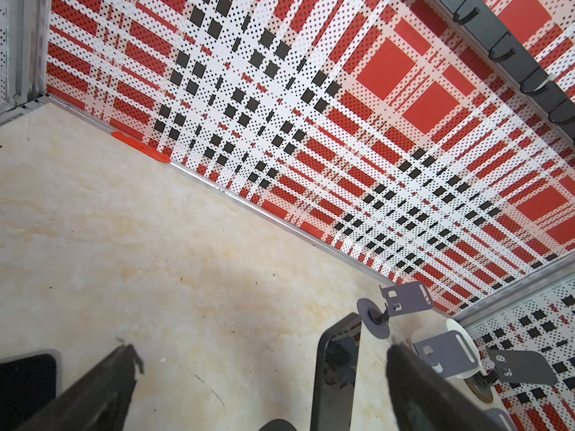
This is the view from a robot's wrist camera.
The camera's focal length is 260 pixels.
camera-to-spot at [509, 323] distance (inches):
31.4
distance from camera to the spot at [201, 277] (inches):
15.3
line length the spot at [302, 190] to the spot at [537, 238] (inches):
23.0
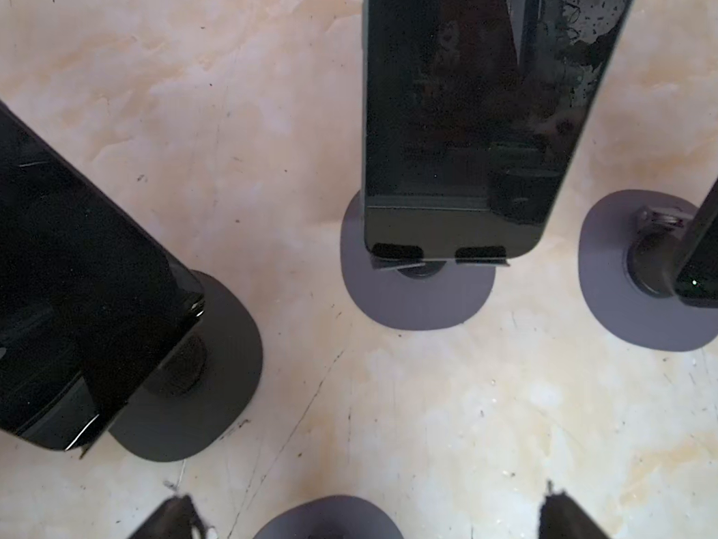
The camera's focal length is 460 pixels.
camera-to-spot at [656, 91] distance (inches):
10.7
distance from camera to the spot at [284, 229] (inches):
9.8
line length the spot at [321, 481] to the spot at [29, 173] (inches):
6.6
